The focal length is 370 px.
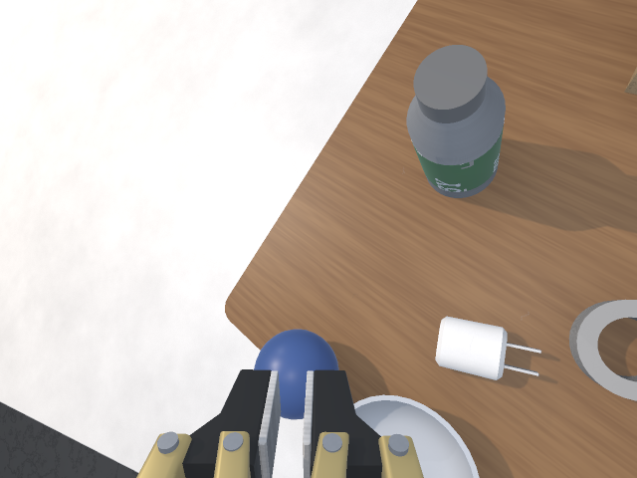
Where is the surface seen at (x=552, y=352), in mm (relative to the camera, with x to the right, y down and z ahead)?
(138, 67, 218)

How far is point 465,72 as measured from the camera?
157mm

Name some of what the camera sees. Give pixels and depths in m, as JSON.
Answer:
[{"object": "bowl", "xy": [425, 432], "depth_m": 0.232}, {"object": "charger", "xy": [475, 349], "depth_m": 0.217}, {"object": "bottle", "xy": [456, 120], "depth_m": 0.167}, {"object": "ball", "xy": [294, 365], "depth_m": 0.223}]

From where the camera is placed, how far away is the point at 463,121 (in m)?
0.169

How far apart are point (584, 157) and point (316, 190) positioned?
18.1 cm

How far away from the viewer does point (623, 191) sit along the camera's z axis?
218mm

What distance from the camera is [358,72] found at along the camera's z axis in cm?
30.2

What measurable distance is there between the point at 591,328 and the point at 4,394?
0.550m

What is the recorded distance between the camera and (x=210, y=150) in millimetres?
351

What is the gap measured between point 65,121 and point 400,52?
40.7 centimetres

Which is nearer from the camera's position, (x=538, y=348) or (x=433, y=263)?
(x=538, y=348)

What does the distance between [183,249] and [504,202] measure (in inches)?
10.57

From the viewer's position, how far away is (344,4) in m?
0.319

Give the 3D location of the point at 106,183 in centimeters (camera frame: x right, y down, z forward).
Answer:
(-23.1, -6.0, 40.2)

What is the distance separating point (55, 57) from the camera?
48.5cm

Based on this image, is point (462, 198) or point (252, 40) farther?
point (252, 40)

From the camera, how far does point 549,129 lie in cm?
23.9

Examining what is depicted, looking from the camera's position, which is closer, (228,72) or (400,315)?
(400,315)
